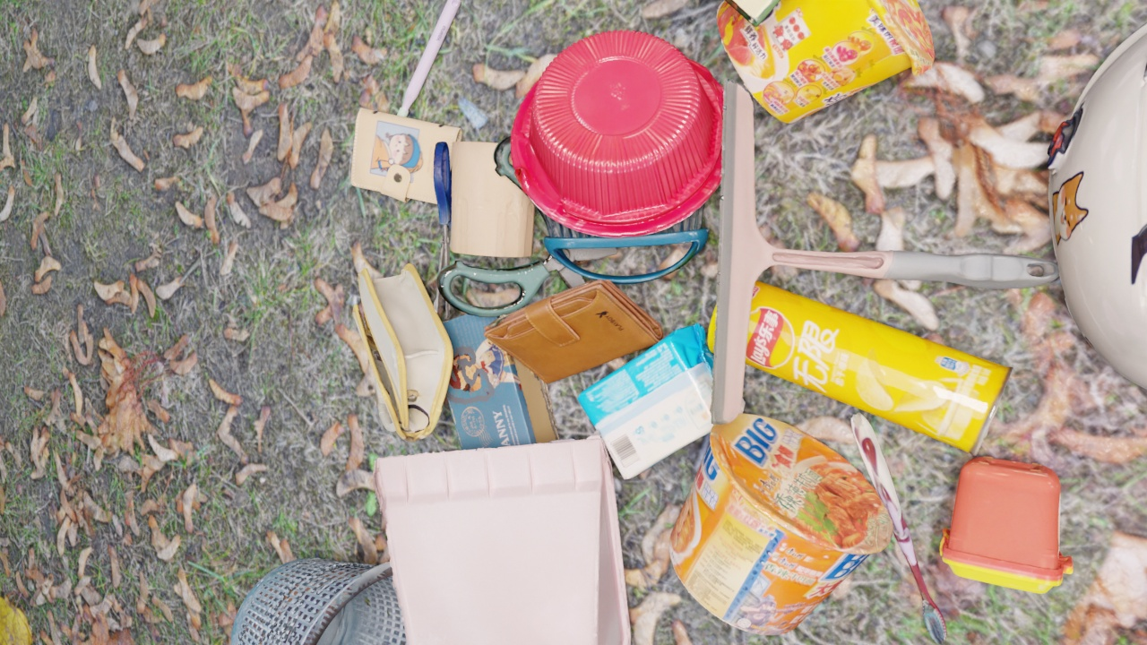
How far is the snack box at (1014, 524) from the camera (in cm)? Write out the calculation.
Edge pixels: (1006, 460), (1006, 587)
Actual span parallel to the image plane ≈ 9.0 cm
Span in pixels = 587 - 460 = 127 px
Focal length ≈ 820 px
Depth = focal length · actual span / span in pixels = 820 · 9.0 / 127 = 58.1 cm
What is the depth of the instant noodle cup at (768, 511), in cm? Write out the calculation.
Edge pixels: (711, 429), (853, 571)
Actual span parallel to the image plane ≈ 15.6 cm
Span in pixels = √((853 - 711)² + (571 - 429)²) = 201 px
Depth = focal length · actual span / span in pixels = 820 · 15.6 / 201 = 63.6 cm
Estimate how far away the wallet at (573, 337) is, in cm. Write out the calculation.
Edge pixels: (484, 333), (663, 336)
Actual span parallel to the image plane ≈ 16.1 cm
Span in pixels = √((663 - 484)² + (336 - 333)²) = 179 px
Depth = focal length · actual span / span in pixels = 820 · 16.1 / 179 = 73.8 cm
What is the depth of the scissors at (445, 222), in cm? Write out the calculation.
Edge pixels: (442, 141), (442, 314)
Actual span parallel to the image plane ≈ 17.0 cm
Span in pixels = 314 - 141 = 173 px
Depth = focal length · actual span / span in pixels = 820 · 17.0 / 173 = 80.6 cm
